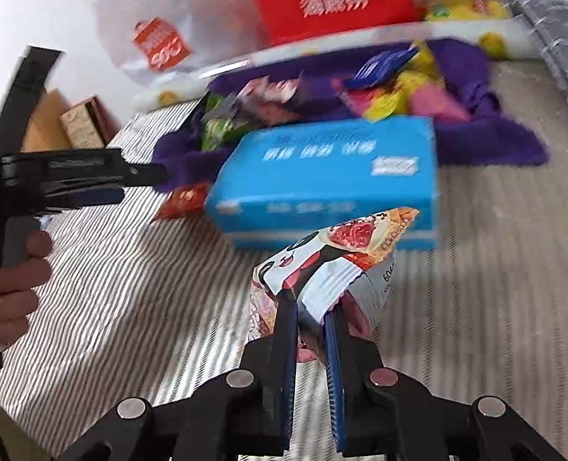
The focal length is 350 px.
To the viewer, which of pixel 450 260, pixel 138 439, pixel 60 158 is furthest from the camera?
pixel 450 260

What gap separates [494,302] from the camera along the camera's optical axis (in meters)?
0.181

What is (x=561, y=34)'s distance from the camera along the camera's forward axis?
0.249m

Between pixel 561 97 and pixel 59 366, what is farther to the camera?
pixel 561 97

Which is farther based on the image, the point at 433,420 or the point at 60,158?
the point at 60,158

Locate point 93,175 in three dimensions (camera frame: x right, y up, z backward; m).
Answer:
(-0.121, 0.033, -0.196)

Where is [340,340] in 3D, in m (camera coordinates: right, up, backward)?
(0.016, -0.031, -0.096)

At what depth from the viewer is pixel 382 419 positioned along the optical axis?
0.222ft

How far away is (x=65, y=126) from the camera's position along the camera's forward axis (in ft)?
2.817

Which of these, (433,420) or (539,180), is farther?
(539,180)

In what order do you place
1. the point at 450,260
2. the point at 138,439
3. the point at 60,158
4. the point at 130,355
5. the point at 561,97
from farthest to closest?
the point at 561,97
the point at 130,355
the point at 450,260
the point at 60,158
the point at 138,439

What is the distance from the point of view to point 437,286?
0.204m

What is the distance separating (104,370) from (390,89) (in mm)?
330

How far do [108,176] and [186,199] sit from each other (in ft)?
0.396

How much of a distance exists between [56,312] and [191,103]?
38.1 cm

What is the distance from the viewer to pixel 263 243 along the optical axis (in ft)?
0.855

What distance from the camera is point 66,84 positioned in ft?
2.633

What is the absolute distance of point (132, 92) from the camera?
0.777 meters

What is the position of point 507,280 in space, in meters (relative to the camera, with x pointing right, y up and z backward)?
(0.139, -0.032, -0.187)

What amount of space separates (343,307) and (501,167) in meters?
0.221

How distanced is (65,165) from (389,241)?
0.189 m

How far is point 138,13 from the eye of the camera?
438 mm

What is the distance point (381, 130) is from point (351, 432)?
205mm
